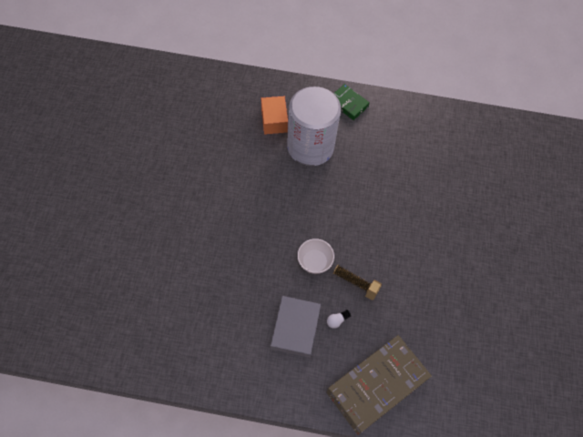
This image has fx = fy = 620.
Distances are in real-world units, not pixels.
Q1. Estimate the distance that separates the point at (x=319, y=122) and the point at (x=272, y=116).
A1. Approx. 12.1 centimeters

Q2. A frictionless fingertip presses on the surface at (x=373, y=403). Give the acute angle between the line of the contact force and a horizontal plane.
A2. Approx. 90°

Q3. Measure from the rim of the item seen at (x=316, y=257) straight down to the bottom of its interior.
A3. Approx. 2.0 centimeters

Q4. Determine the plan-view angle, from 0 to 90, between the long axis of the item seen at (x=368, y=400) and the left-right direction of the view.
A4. Approx. 36°

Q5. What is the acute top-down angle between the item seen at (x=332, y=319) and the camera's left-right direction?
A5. Approx. 29°

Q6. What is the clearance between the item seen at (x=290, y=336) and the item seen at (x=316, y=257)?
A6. Approx. 4.1 centimeters

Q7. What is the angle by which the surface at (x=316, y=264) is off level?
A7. Approx. 0°

